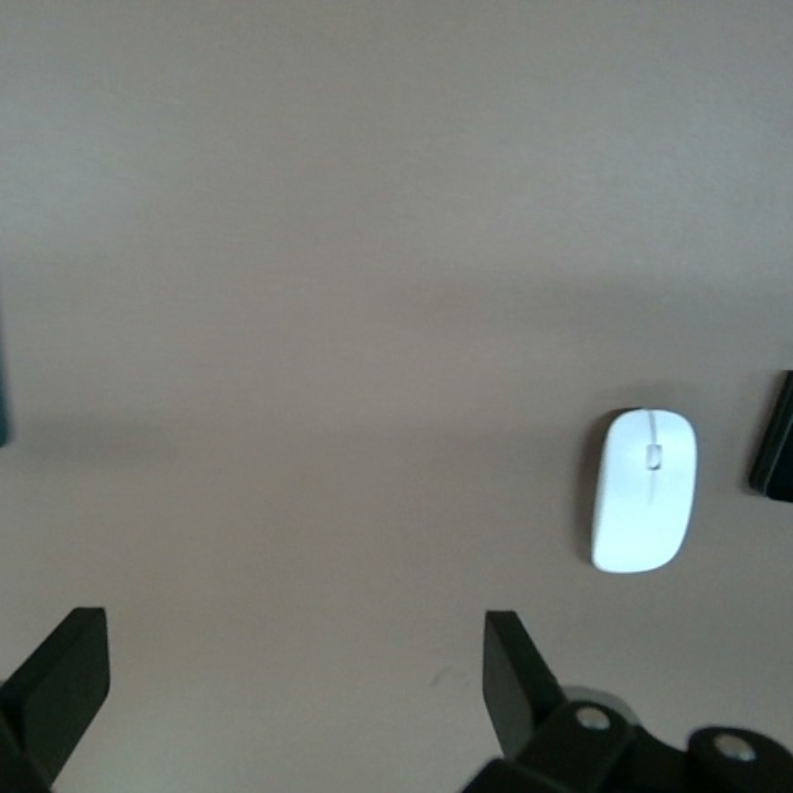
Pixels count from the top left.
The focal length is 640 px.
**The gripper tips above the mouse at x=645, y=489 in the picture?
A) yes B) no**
B)

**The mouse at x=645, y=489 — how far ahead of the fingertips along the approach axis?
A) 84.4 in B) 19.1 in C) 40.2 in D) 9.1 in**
D)

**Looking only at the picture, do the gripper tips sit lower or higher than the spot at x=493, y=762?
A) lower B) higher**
B)

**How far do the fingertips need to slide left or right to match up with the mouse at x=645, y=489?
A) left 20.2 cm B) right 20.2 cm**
B)

